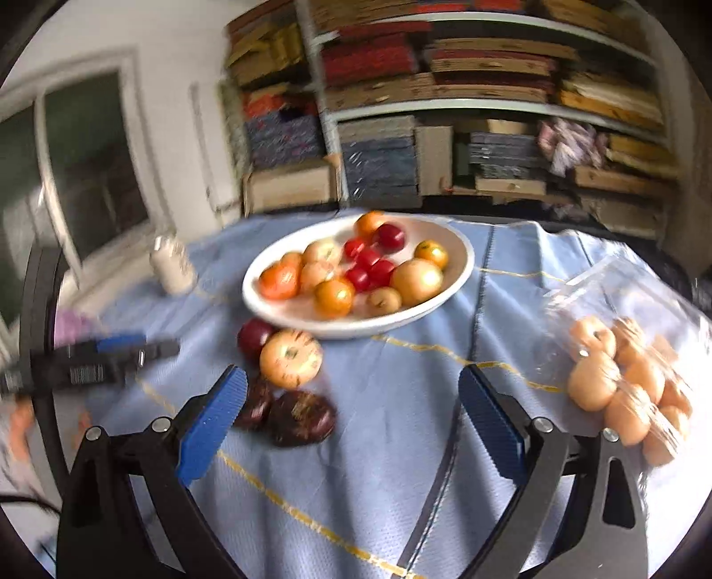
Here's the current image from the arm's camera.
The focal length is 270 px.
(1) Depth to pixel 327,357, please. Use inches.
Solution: ~9 inches
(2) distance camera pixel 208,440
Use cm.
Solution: ~7 centimetres
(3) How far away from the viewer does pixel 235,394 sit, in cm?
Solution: ~10 centimetres
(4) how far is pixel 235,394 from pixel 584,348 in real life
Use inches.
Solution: ~9 inches
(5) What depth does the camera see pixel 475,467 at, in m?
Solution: ~0.12 metres
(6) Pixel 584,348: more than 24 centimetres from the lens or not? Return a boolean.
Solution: False
